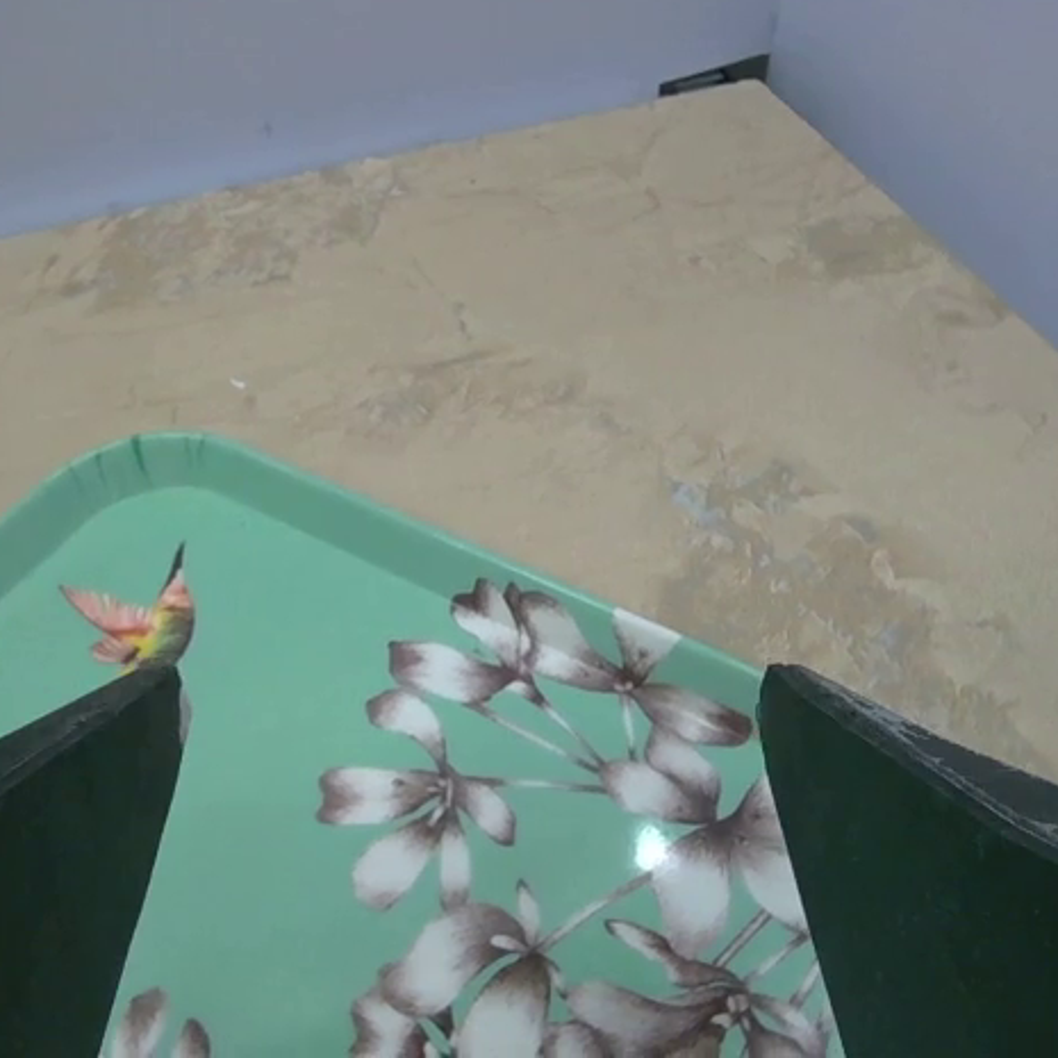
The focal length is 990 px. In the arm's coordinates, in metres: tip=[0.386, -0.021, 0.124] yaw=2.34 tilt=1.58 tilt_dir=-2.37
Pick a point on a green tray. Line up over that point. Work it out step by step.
Green tray: at (472, 874)
Spot straight below the gripper: (516, 960)
Gap right in the picture ≈ -0.010 m
Gap up in the picture ≈ 0.020 m
Picture right, in the arm's axes = (cos(yaw), sin(yaw)) = (cos(2.34), sin(2.34)) = (-0.696, 0.718)
Picture up, in the arm's axes = (-sin(yaw), cos(yaw)) = (-0.718, -0.696)
Move = gap right × picture right + gap up × picture up = -0.010 × (-0.696, 0.718) + 0.020 × (-0.718, -0.696) = (-0.007, -0.021) m
Target = tip + move = (0.386, -0.021) + (-0.007, -0.021) = (0.379, -0.042) m
Length of the move = √((-0.007)² + (-0.021)²) = 0.022 m
Already lined up (within 0.02 m)? 0.022 ≥ 0.02, so no
